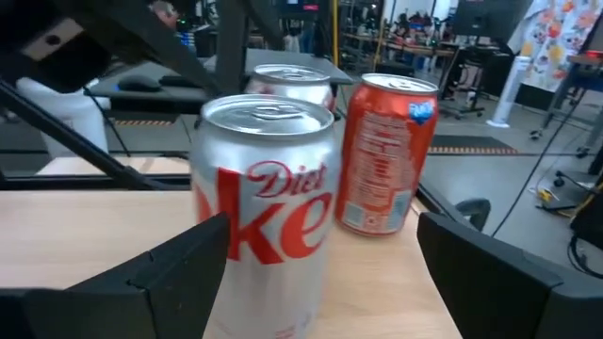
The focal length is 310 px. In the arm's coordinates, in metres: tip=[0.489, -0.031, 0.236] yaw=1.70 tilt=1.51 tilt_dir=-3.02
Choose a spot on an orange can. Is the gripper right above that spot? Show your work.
Orange can: pixel (385, 153)
Spot straight below the gripper: below the image
Offset right in the image ≈ 0.051 m
Offset up in the image ≈ 0.106 m
Image right, in the arm's axes = (cos(yaw), sin(yaw)) = (cos(1.70), sin(1.70)) = (-0.129, 0.992)
Image up, in the arm's axes = (-sin(yaw), cos(yaw)) = (-0.992, -0.129)
Move = offset right · image right + offset up · image up = 0.051 · (-0.129, 0.992) + 0.106 · (-0.992, -0.129) = (-0.112, 0.037) m
New position = tip + move = (0.489, -0.031) + (-0.112, 0.037) = (0.377, 0.006) m
Distance to move = √((-0.112)² + 0.037²) = 0.118 m
Lined up (within 0.02 m)? 0.118 ≥ 0.02, so no
